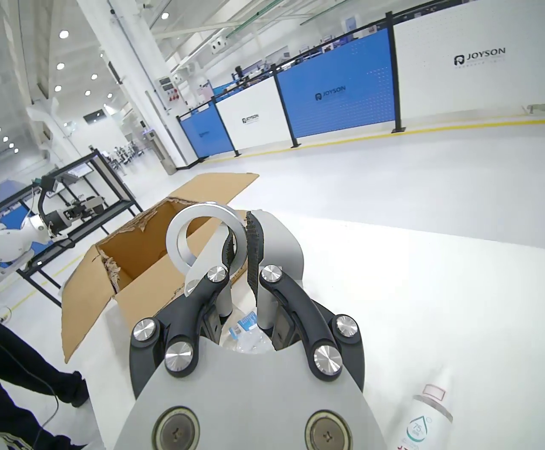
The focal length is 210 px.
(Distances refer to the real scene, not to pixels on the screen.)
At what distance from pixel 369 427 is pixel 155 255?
660 millimetres

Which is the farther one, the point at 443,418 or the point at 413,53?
the point at 413,53

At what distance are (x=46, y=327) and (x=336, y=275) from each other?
8.544 ft

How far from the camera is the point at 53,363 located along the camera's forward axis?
1.376 meters

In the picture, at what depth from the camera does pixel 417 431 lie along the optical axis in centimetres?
16.6

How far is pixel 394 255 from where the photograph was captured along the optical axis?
363 mm

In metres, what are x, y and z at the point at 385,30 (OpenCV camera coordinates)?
(1.274, -1.897, 1.838)

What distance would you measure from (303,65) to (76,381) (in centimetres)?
354.2

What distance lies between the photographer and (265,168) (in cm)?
286.7

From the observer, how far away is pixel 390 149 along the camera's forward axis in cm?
203.9

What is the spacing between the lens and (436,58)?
1.721 m

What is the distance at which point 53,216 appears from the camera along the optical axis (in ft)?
1.733

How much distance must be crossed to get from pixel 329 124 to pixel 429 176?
64.59 inches

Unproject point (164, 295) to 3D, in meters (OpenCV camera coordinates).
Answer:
(-0.122, 0.097, 0.267)

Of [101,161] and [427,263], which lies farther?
[101,161]

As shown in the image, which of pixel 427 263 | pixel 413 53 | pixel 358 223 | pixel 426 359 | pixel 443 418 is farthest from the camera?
pixel 413 53

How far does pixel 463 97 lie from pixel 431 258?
2583mm

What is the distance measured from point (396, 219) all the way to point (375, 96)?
70.39 inches

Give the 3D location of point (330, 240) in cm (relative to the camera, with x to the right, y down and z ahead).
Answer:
(15.9, 4.7, 45.4)

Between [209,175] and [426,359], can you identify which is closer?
[426,359]

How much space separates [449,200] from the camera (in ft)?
4.023

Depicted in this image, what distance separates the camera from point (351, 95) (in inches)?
93.92

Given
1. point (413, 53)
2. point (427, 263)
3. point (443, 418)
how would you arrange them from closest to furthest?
point (443, 418)
point (427, 263)
point (413, 53)
